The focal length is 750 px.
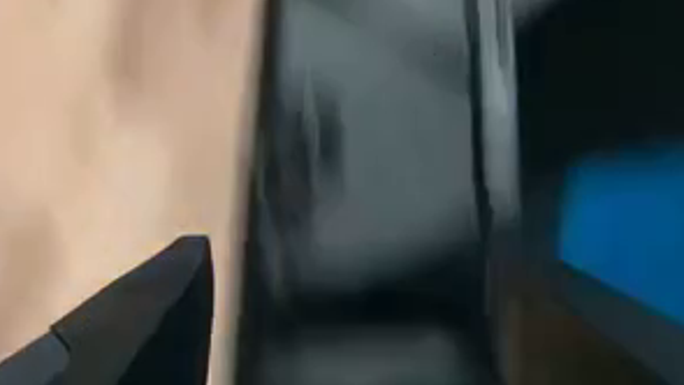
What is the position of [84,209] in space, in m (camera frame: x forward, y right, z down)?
(0.348, -0.122, 0.008)

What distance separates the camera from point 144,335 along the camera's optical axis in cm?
7.3

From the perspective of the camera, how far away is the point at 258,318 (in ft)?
1.35

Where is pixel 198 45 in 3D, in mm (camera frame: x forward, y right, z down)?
(419, -82, -84)

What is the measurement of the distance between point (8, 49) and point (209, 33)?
0.12 metres

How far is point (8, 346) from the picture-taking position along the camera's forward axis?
12.24 inches

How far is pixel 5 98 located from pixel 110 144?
0.06 m

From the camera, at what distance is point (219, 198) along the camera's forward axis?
409mm

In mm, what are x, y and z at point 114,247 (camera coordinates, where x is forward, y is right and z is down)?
(357, -110, 26)

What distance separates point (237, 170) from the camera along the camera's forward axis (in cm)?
42.2

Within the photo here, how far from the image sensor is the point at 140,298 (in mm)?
82

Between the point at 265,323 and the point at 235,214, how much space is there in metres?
0.06

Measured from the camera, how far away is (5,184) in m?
0.32

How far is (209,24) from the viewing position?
0.43 m

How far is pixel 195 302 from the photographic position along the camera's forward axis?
0.09m

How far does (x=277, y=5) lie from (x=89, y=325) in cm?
41.9

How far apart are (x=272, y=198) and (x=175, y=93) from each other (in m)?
0.08

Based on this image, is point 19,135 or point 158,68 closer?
point 19,135

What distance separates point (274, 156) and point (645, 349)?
0.35m
